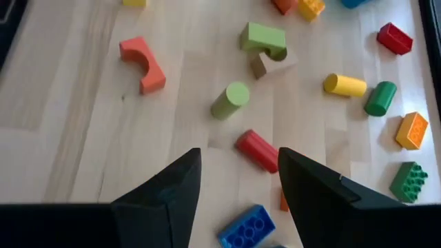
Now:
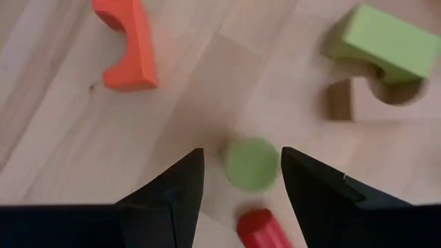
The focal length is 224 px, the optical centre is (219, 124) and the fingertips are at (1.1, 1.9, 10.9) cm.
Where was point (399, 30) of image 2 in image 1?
[268, 30]
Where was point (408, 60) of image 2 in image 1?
[277, 41]
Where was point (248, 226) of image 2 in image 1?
[242, 139]
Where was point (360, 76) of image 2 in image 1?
[262, 52]
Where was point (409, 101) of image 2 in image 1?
[284, 58]
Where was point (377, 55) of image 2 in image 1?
[265, 42]
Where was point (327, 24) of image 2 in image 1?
[238, 34]
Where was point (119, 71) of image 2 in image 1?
[150, 78]
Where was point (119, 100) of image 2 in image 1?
[143, 100]
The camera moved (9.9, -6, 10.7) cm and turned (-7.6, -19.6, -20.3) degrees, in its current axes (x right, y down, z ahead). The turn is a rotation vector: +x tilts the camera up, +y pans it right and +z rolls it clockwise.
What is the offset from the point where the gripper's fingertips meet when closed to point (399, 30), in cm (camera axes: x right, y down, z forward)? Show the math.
Same point in image 1: (268, 30)
Lens distortion: small, but the shift is too small to rely on once the turn is undone
Depth ≈ 14.3 cm
Right of the camera = (x - centre x) · depth / focal length = (399 - 219) · 14.3 / 224 = 11.5 cm
Down from the camera = (y - centre y) · depth / focal length = (30 - 124) · 14.3 / 224 = -6.0 cm
From the fingertips = (right, down, depth) - fingertips = (11.5, -6.0, 14.3) - (1.1, 1.9, 10.9) = (10.4, -7.9, 3.4) cm
Would closing now pinch that exact spot? no
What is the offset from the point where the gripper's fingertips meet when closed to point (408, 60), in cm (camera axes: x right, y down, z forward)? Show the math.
Same point in image 1: (277, 41)
Lens distortion: small
Corrected for the turn = (277, 41) rotated by (7.6, 19.6, 20.3) degrees = (417, 33)
Shift in y = 33 - 60 = -27 px
Pixels from centre = 33 - 124 = -91 px
Depth = (focal length · move down - pixels from centre · move ahead) / shift = (224 · (-6) - (-91) · 10.7) / (-27) = (-1344 - (-973.7)) / (-27) = -370.3 / (-27) = 13.7 cm
Right of the camera = (x - centre x) · depth / focal length = (408 - 219) · 13.7 / 224 = 11.6 cm
Down from the camera = (y - centre y) · depth / focal length = (60 - 124) · 13.7 / 224 = -3.9 cm
From the fingertips = (right, down, depth) - fingertips = (11.6, -3.9, 13.7) - (1.1, 1.9, 10.9) = (10.5, -5.8, 2.8) cm
Would closing now pinch that exact spot? no
